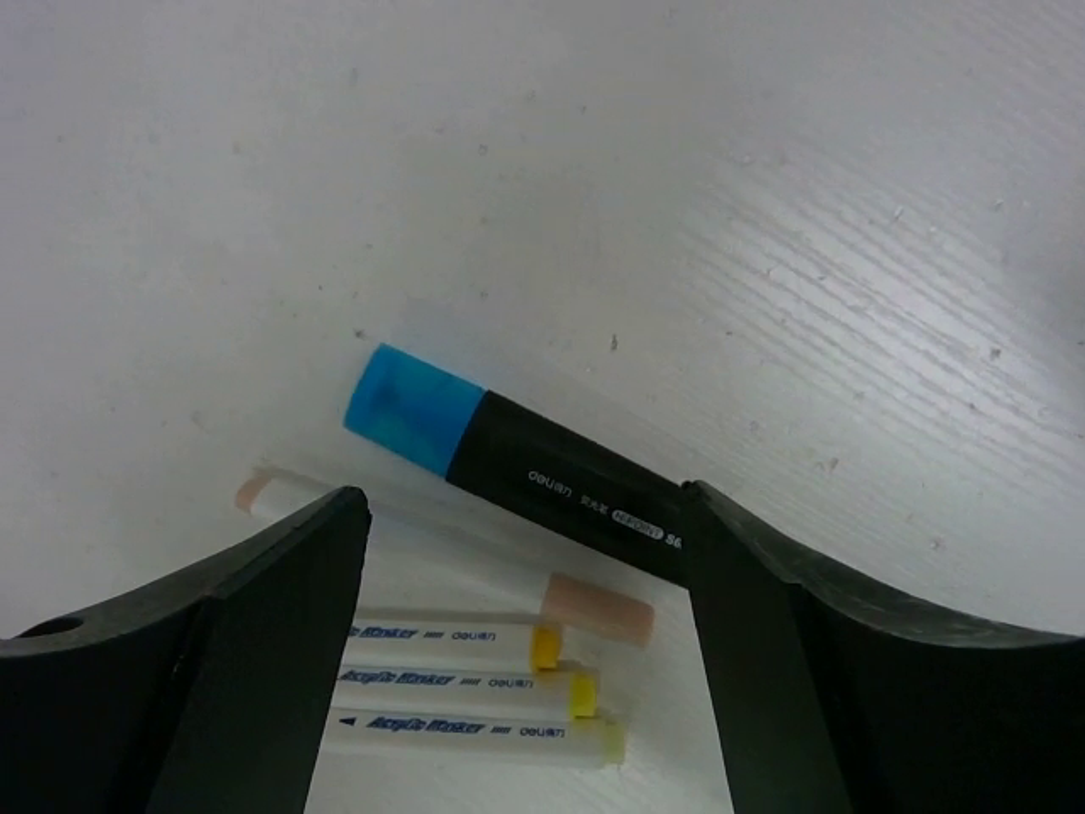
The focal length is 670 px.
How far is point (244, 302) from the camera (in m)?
0.195
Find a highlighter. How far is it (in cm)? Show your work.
Pixel: (453, 428)
Endpoints: (509, 509), (550, 421)
Apparent span = √((550 - 509)² + (509 - 421)²) = 97 px
Actual span ≈ 2.5 cm
Distance = focal length · actual span / apparent span = 670 · 2.5 / 97 = 17.3 cm
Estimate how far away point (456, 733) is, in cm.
19.0
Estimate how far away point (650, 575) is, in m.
0.185
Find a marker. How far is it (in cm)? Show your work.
Pixel: (548, 696)
Endpoints: (463, 714), (464, 672)
Apparent span = √((464 - 463)² + (714 - 672)²) = 42 px
Actual span ≈ 1.2 cm
Distance = focal length · actual span / apparent span = 670 · 1.2 / 42 = 19.1 cm
